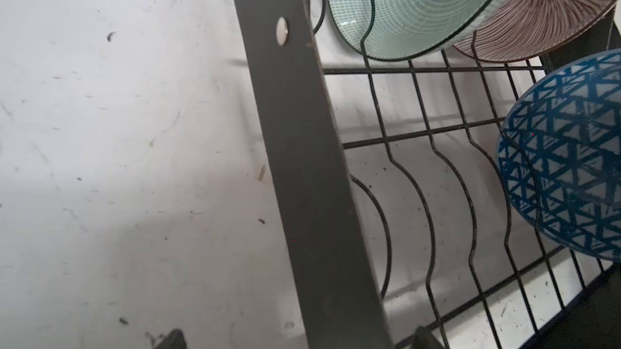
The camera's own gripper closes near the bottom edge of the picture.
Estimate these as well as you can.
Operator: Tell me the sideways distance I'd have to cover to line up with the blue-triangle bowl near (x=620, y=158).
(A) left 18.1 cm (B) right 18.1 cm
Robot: (B)
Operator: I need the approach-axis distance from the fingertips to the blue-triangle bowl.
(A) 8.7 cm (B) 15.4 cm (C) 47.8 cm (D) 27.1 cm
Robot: (A)
